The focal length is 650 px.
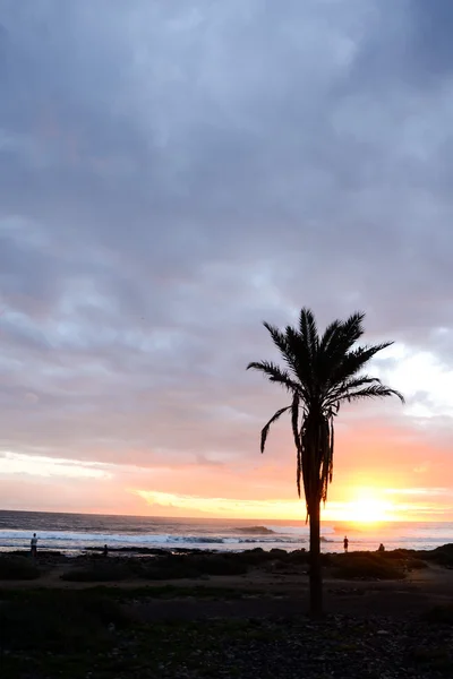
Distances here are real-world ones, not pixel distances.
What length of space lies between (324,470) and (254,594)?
350 inches

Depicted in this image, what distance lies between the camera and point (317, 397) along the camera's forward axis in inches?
754

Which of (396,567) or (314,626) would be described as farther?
(396,567)

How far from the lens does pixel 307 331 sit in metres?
19.6

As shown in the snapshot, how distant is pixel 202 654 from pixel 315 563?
587 centimetres

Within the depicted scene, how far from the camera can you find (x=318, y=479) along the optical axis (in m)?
18.6

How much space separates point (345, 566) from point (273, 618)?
19.4 metres

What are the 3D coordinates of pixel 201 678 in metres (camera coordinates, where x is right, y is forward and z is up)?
(-0.46, 11.82, -6.17)

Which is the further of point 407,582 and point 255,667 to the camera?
point 407,582

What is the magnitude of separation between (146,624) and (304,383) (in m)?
7.94

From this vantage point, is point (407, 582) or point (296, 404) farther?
point (407, 582)

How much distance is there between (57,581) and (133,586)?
5225mm

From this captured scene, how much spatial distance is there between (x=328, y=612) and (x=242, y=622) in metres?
3.51

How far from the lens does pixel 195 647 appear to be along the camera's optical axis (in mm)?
14352

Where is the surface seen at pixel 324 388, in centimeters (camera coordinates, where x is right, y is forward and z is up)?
(291, 1927, -146)

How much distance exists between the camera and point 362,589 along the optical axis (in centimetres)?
2777

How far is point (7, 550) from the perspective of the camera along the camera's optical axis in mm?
66812

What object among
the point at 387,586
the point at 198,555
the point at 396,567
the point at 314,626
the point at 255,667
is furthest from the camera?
the point at 198,555

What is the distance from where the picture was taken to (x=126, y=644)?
14.4 m

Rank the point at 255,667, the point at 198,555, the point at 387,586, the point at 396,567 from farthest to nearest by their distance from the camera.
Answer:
the point at 198,555 → the point at 396,567 → the point at 387,586 → the point at 255,667

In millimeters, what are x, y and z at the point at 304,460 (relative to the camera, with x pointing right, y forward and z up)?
(2251, 18844, -3500)

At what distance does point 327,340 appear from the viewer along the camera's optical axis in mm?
19312

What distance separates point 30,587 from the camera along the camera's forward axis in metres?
25.8
